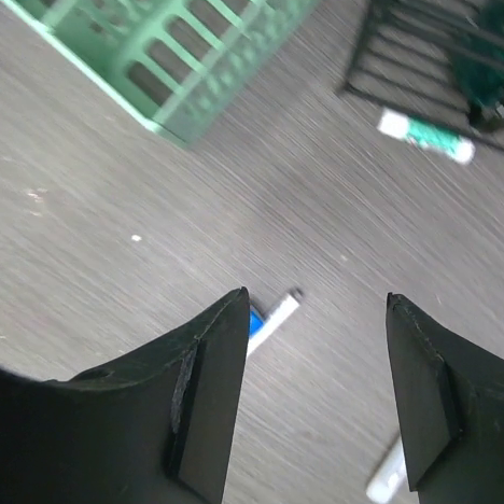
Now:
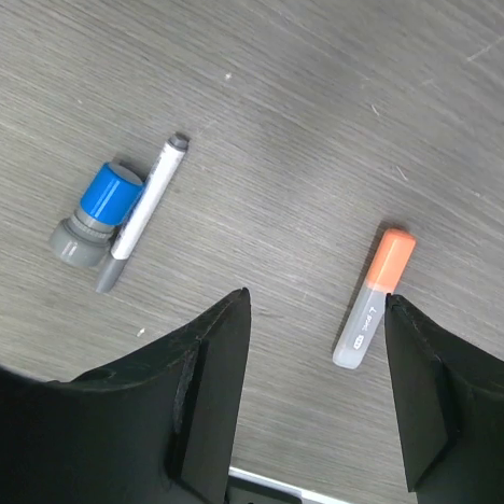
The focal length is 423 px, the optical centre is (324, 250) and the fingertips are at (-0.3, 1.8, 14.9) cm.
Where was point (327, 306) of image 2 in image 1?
[371, 443]
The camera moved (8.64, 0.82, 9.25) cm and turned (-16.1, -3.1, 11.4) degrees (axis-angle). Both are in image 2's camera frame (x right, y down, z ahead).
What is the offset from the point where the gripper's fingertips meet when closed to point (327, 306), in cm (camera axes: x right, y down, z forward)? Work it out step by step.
Same point in image 1: (371, 443)
Lens distortion: small
Without the rotation = (371, 443) rotated by (16.1, 3.1, -11.4) degrees = (413, 300)
Disparity in x = 413 − 327 = 86 px
Pixels from centre = 413 − 324 = 89 px
Depth = (focal length × move right − pixels from centre × move ahead) / disparity = (423 × 8.64 − 89 × 9.25) / 86 = (3654.72 − 823.25) / 86 = 2831.47 / 86 = 32.9 cm
Right of the camera = (x − centre x) × depth / focal length = (327 − 324) × 32.9 / 423 = 0.2 cm
Down from the camera = (y − centre y) × depth / focal length = (306 − 250) × 32.9 / 423 = 4.4 cm
Offset = (right, down, depth) − fingertips = (0.2, 4.4, 32.9) − (-0.3, 1.8, 14.9) = (0.5, 2.6, 18.0) cm
Would closing now pinch that exact spot? no
